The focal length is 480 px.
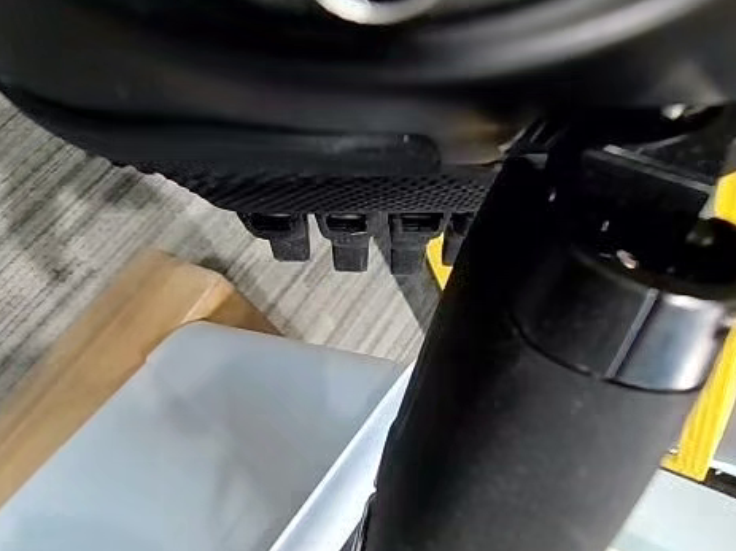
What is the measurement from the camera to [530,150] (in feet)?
0.201

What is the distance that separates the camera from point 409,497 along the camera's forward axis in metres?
0.076

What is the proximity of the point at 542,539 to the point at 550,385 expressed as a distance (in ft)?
0.092

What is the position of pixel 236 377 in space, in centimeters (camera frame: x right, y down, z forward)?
(-10.5, 8.2, 38.5)

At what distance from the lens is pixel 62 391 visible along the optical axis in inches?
19.20

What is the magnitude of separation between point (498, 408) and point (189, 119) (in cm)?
5.2

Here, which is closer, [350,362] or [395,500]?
[395,500]

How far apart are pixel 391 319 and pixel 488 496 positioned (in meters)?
0.905

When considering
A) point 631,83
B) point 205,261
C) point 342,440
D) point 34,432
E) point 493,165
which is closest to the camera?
point 631,83

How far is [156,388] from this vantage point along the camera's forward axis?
1.394ft

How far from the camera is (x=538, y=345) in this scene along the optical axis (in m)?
0.059

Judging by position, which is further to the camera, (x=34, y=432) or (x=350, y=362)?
(x=34, y=432)

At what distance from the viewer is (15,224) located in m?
0.506

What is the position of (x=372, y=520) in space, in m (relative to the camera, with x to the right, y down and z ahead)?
(0.001, 0.046, 0.087)

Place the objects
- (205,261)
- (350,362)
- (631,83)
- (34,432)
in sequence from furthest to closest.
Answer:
(205,261)
(34,432)
(350,362)
(631,83)

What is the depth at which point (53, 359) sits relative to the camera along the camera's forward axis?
1.736 feet

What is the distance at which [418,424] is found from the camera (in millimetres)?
74

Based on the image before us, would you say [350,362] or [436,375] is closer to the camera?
[436,375]

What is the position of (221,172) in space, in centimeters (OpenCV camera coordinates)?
(-2.0, -1.4, 6.8)

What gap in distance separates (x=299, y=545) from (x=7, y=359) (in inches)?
17.33

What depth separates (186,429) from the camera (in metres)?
0.367

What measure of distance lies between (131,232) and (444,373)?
595mm

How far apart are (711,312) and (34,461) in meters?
0.539
